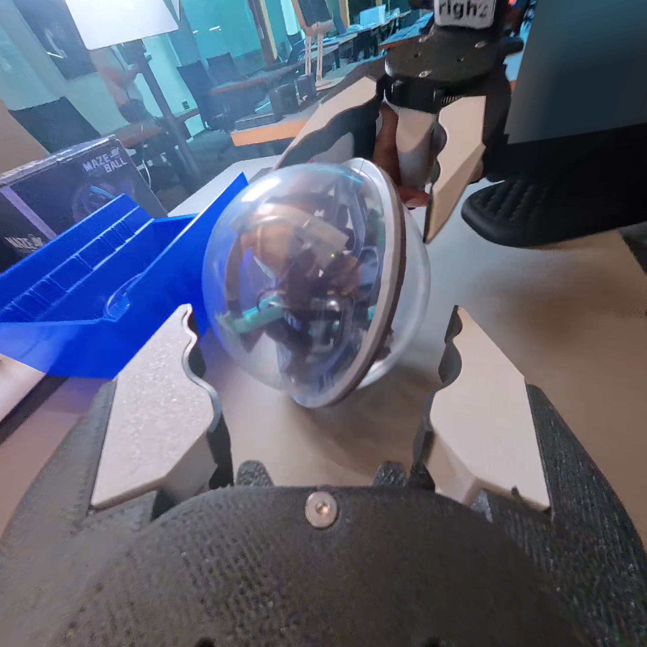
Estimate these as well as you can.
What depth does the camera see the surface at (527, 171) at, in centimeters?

29.8 cm or so.

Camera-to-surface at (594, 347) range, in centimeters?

Its depth is about 20.9 cm.

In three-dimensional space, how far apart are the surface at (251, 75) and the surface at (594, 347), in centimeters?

418.3 cm or so.

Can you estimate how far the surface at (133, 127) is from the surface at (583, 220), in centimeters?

I'd say 260.6 cm.

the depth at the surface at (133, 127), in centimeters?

Approximately 190.2 cm.

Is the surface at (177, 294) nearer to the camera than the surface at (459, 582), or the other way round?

That would be the surface at (459, 582).

